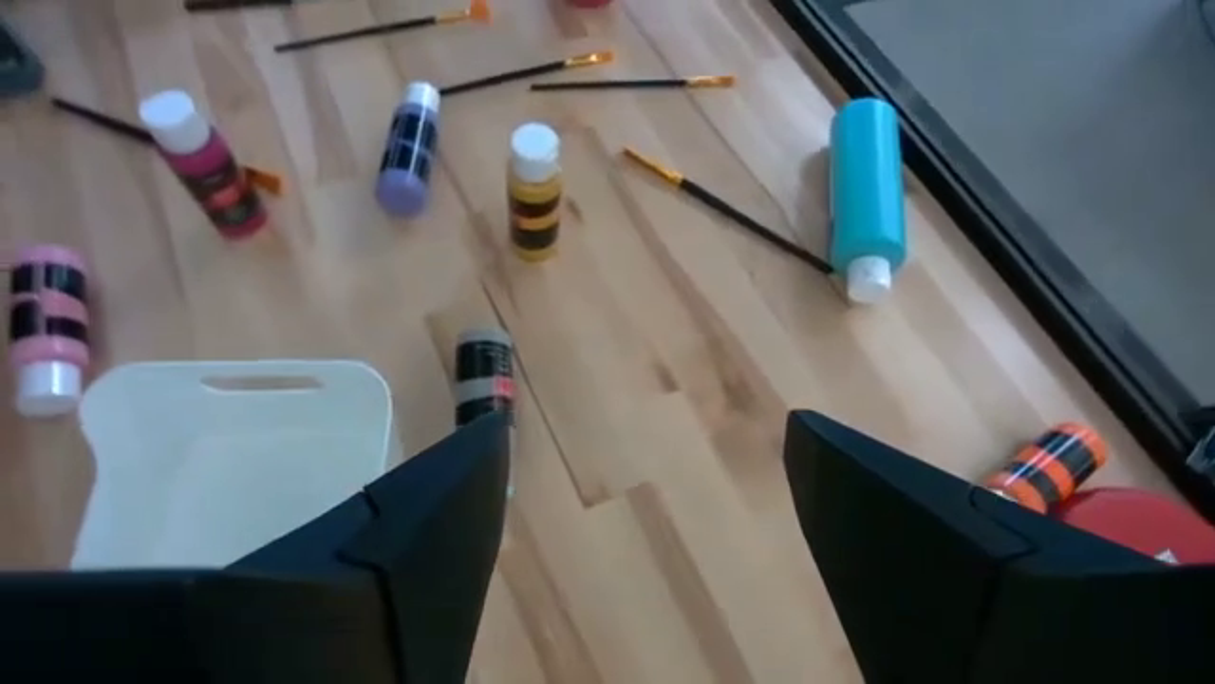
Input: Quick check: the red bottle at x=196, y=152 wider than 74 millimeters?
Output: no
Input: What is the maximum extent of the red bottle at x=196, y=152?
Output: Maybe 98 millimeters.
Input: How wide should I open the fingers to get around the teal bottle at x=866, y=160?
Output: I'd say 47 millimeters.
Input: The red bottle at x=196, y=152 is how far from the teal bottle at x=866, y=160?
Output: Just about 430 millimeters.
Input: how far away is the teal bottle at x=866, y=160 from the camera in this shot
Output: Maybe 442 millimeters.
